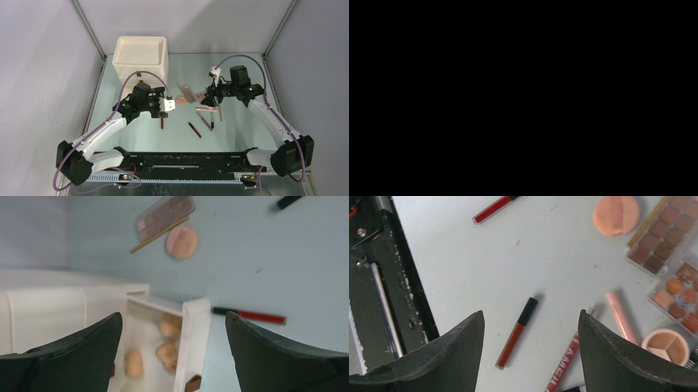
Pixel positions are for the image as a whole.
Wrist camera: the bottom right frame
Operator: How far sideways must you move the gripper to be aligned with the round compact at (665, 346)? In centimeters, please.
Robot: Taken left-right from the claw, the round compact at (665, 346) is located 15.3 cm right.
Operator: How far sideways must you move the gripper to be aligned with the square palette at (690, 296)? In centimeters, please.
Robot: Taken left-right from the claw, the square palette at (690, 296) is located 18.7 cm right.
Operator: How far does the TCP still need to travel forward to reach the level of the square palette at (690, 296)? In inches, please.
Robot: In the gripper's forward direction, the gap from the tips to the square palette at (690, 296) measures 4.2 in.
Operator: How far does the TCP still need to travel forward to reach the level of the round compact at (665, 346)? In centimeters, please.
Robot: The remaining forward travel before the fingers are even with the round compact at (665, 346) is 5.7 cm.
